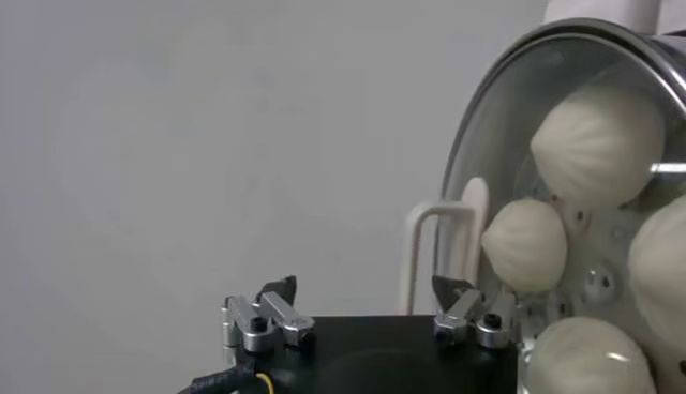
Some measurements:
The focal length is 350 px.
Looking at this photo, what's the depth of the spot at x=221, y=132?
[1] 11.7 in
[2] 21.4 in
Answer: [2]
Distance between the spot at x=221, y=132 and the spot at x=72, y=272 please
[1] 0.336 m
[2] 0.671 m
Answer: [1]
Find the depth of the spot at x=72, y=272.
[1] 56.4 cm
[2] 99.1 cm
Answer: [1]
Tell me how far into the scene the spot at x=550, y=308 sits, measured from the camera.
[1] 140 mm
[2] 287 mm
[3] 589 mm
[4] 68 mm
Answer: [2]
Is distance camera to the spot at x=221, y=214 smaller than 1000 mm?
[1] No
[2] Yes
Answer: [2]
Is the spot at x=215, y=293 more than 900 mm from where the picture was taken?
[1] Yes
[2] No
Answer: [2]
